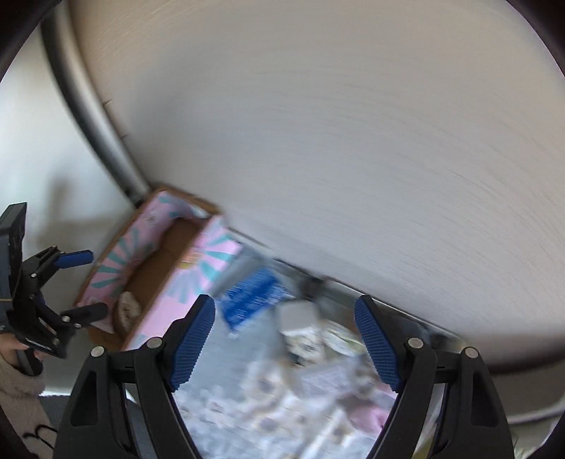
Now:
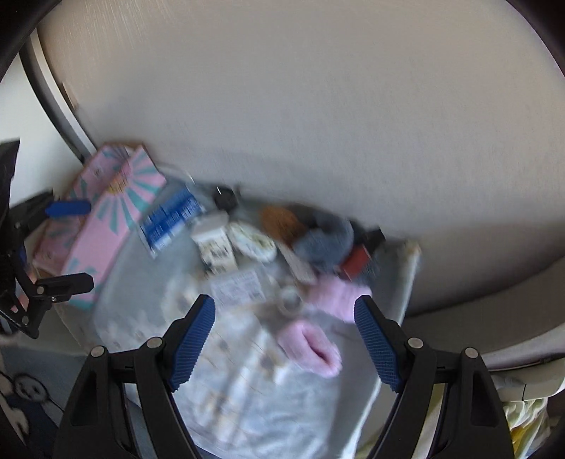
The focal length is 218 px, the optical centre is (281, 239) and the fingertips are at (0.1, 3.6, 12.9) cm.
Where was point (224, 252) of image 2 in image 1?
[314, 347]
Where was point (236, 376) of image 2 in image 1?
[310, 442]
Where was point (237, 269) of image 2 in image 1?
[325, 363]
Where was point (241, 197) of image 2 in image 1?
[330, 290]
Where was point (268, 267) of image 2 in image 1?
[351, 361]
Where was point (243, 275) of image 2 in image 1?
[331, 370]
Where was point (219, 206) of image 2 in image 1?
[306, 295]
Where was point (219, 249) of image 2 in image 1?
[309, 344]
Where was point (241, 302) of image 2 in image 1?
[329, 393]
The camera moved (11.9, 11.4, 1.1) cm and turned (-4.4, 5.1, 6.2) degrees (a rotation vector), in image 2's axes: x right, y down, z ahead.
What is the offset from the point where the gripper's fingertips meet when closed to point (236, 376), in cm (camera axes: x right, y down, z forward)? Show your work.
Same point in image 1: (310, 442)
Lens distortion: too large to triangulate
Estimated depth ≈ 24.5 cm
Right of the camera ≈ -6.1 cm
Down from the camera ≈ 18.4 cm
Offset = (right, down, depth) − fingertips = (-6.1, 18.4, 24.5) − (0.1, 3.6, 12.9) = (-6.2, 14.8, 11.6) cm
Would closing now pinch that exact spot? no
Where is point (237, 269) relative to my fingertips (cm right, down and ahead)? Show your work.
Same point in image 1: (325, 363)
Lens distortion: too large to triangulate
Estimated depth ≈ 28.9 cm
Right of the camera ≈ -6.0 cm
Down from the camera ≈ 4.1 cm
Offset = (right, down, depth) − fingertips = (-6.0, 4.1, 28.9) − (0.1, 3.6, 12.9) = (-6.1, 0.5, 16.0) cm
Would closing now pinch that exact spot? no
